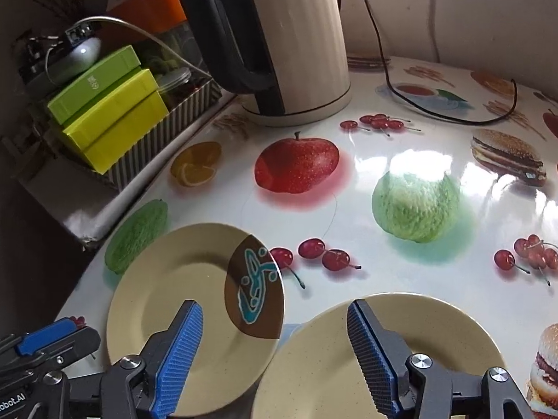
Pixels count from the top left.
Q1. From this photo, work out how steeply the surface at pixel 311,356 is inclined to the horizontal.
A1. 20°.

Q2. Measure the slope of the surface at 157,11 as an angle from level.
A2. 89°.

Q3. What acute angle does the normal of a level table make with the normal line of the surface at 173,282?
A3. 4°.

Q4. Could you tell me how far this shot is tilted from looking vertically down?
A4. 42°.

